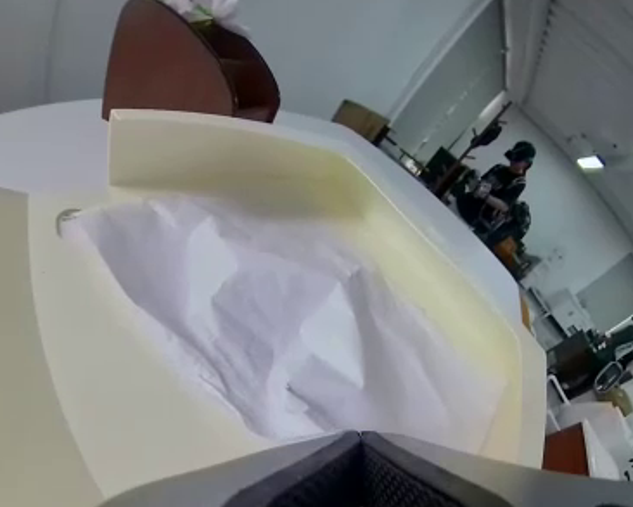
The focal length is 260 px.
- distance camera point x=466, y=237
A) 0.503 meters B) 0.317 meters
- A
- What distance is point x=253, y=121 from the camera at?
A) 0.209 meters B) 0.054 meters C) 0.412 meters D) 0.106 meters
- A
- Point x=481, y=275 — depth?
A) 0.082 meters B) 0.385 meters C) 0.178 meters
- B
- So how far away from us is point x=256, y=168 in this picture?
A) 0.141 meters B) 0.532 meters C) 0.219 meters D) 0.342 meters
- C
- How much farther from the viewer is point x=587, y=320 than point x=166, y=132?
A) 2.517 meters B) 1.453 meters
- A
- What's the z-distance of point x=303, y=485 from the camera?
A) 0.028 meters B) 0.056 meters C) 0.113 meters D) 0.229 meters
- B
- Determine the distance from point x=466, y=237 to point x=166, y=132.
A) 0.294 meters B) 0.535 meters C) 0.162 meters
- B
